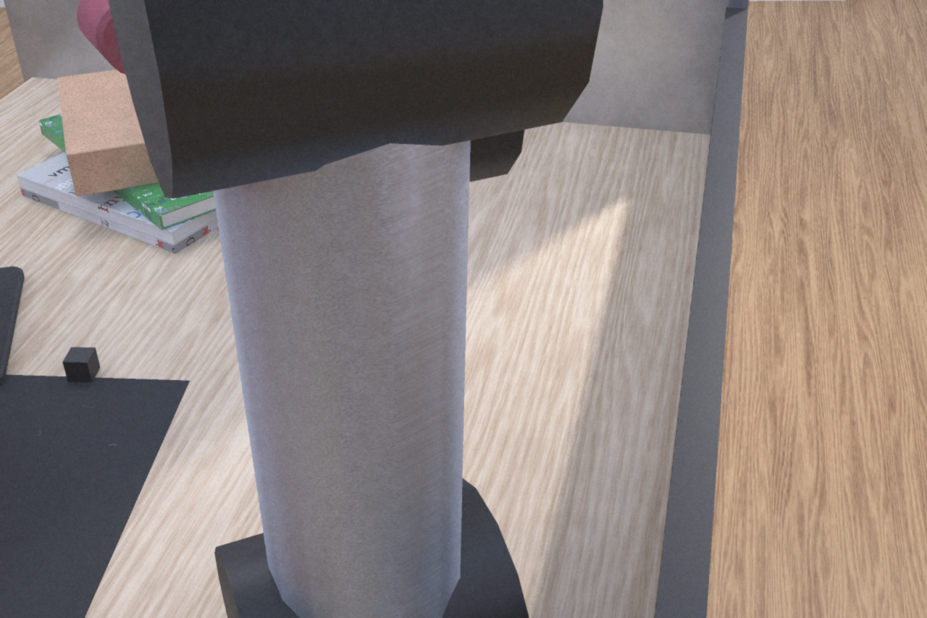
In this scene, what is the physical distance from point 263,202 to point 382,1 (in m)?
0.074

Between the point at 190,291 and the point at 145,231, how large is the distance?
0.304 feet

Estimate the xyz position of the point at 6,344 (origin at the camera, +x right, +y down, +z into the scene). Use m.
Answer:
(-0.336, 0.026, 0.813)

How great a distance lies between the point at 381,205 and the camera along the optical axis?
30.7 centimetres

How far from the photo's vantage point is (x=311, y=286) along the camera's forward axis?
322 millimetres

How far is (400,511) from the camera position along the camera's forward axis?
0.387 metres

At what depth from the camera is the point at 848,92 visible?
303.9 cm

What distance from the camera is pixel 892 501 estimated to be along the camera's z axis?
1737 mm

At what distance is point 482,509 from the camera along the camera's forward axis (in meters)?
0.474

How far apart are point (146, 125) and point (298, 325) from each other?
0.072m

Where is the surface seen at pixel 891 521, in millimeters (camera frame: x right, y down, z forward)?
(659, 327, 1702)

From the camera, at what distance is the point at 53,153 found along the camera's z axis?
1095 mm

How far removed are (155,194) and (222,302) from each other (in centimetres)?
13.8

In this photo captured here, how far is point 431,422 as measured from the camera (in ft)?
1.220

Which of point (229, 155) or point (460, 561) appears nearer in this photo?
point (229, 155)

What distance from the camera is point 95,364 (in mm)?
792

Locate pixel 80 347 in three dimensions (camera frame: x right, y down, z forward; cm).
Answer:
(-27.4, 2.8, 79.2)

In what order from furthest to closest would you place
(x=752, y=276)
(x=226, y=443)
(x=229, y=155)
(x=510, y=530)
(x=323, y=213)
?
(x=752, y=276) → (x=226, y=443) → (x=510, y=530) → (x=323, y=213) → (x=229, y=155)

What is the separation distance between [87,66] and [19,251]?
36.8cm

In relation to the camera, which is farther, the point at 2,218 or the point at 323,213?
the point at 2,218

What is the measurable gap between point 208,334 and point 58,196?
10.16 inches

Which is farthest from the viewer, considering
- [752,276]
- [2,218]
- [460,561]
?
[752,276]

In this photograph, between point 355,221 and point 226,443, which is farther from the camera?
point 226,443
